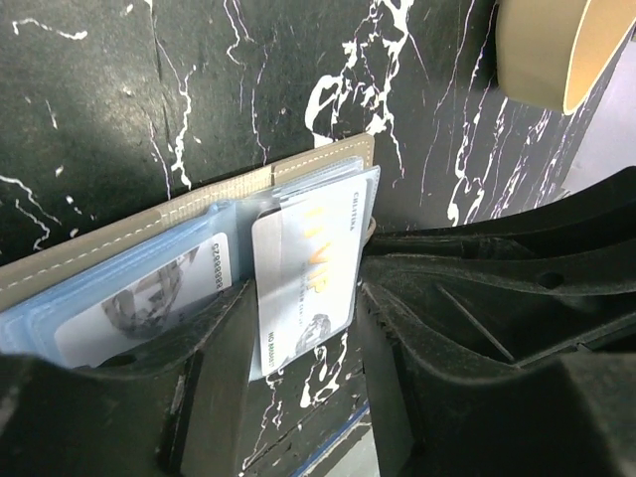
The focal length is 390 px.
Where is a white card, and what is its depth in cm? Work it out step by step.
Location: (182, 287)
Edges: (64, 356), (229, 261)
Apparent size = √((229 − 64)² + (356 − 261)²) = 190 px
True size ≈ 5.3 cm
Distance = focal length × true size ÷ apparent size = 390 × 5.3 ÷ 190 = 10.9 cm
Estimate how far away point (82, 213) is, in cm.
9.8
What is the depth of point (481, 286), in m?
0.167
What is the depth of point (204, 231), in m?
0.119
